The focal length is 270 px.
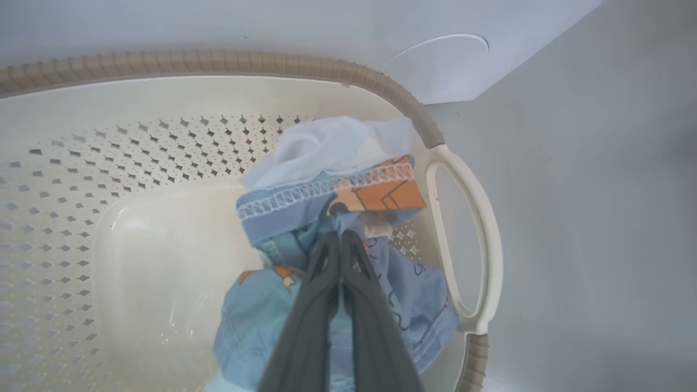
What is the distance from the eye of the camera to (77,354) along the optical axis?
182mm

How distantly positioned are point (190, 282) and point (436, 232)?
0.224 m

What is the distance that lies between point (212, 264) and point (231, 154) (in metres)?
0.113

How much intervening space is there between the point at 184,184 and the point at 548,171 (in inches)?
16.97

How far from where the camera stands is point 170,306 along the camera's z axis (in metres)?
0.239

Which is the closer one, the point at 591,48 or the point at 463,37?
the point at 463,37

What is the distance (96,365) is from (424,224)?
0.893 ft

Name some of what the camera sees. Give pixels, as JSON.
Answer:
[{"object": "blue clothes", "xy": [305, 209]}]

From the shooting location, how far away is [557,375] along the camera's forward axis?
12.06 inches

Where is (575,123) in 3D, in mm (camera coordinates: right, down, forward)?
(334, -98, 386)

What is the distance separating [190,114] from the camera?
16.0 cm

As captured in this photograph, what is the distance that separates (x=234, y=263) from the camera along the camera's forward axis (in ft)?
0.839

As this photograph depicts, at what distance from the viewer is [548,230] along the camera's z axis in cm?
33.8

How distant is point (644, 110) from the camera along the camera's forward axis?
1.427 ft

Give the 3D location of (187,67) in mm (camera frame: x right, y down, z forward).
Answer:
(-87, -66, 141)

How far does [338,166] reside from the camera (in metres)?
0.106

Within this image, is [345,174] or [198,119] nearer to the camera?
[345,174]

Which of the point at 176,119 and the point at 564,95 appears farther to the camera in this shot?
the point at 564,95
